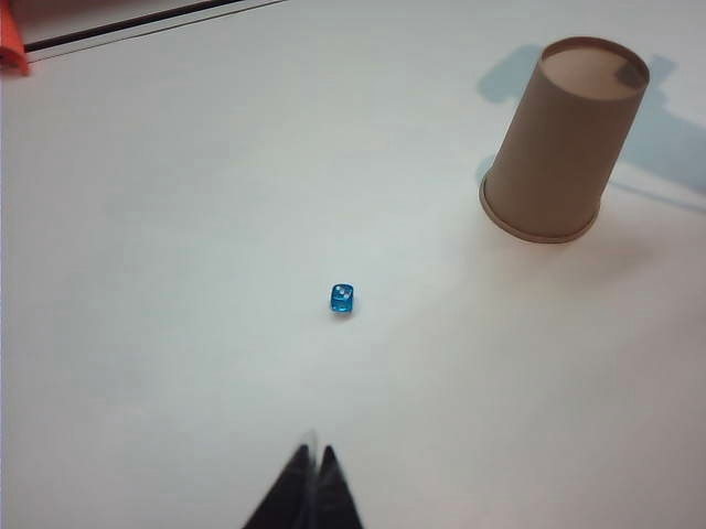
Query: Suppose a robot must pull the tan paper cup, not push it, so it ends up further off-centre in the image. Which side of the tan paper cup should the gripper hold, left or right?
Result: right
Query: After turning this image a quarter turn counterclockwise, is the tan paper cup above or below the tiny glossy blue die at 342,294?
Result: above
